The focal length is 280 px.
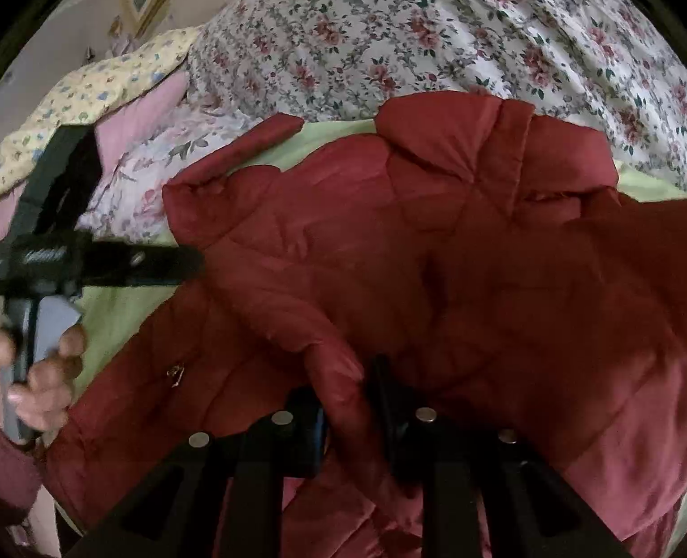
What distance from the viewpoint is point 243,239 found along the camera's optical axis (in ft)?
0.752

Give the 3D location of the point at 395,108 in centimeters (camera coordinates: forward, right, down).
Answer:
(25.1, 5.5, -18.3)

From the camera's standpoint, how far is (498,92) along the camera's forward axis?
0.249 meters

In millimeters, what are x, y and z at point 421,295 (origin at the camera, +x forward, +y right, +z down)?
(174, 51, 10)

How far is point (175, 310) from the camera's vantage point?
0.233m

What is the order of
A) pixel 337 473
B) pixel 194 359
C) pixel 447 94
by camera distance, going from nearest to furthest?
1. pixel 337 473
2. pixel 194 359
3. pixel 447 94

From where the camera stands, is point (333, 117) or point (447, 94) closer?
point (447, 94)

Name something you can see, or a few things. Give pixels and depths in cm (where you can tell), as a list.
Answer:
- floral quilt [386,44]
- green sheet [117,308]: 33.9 cm
- red quilted jacket [431,232]: 20.1 cm

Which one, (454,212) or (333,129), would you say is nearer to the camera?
(454,212)

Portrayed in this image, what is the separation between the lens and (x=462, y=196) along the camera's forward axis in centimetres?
21.2

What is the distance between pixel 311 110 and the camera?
1.449 ft

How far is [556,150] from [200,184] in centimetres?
44.2

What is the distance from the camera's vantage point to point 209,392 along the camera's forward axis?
0.546ft

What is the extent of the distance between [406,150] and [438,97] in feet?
0.255

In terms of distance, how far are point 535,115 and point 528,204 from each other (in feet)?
0.360

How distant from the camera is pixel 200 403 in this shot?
0.532 ft

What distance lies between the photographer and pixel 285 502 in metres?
0.113

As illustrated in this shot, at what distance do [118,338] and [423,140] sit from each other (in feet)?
1.493
